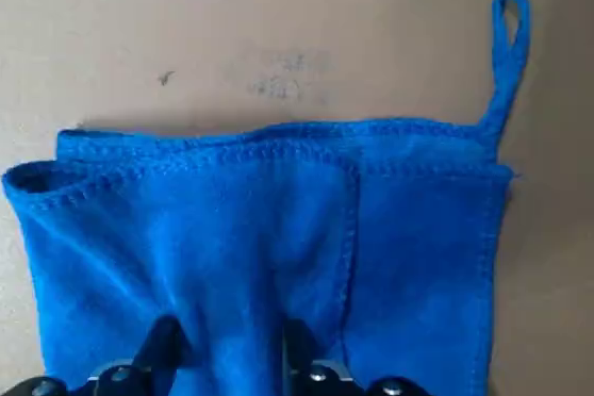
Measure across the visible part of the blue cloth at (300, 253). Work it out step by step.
Real span ≈ 16.9 cm
Endpoints: (39, 313), (502, 207)
Span in the image = √((502 - 39)² + (313 - 207)²) = 475 px
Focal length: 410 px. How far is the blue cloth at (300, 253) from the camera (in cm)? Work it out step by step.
Distance = focal length × real span / span in the image = 410 × 16.9 / 475 = 14.6 cm
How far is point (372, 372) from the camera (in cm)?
15.7
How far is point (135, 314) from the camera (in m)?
0.147
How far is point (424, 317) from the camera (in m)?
0.154
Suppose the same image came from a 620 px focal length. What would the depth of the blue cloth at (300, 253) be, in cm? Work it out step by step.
Distance = focal length × real span / span in the image = 620 × 16.9 / 475 = 22.1 cm
